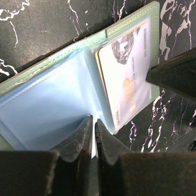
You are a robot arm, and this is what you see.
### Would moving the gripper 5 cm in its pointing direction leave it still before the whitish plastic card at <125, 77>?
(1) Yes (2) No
2

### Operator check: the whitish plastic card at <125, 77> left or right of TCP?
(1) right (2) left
1

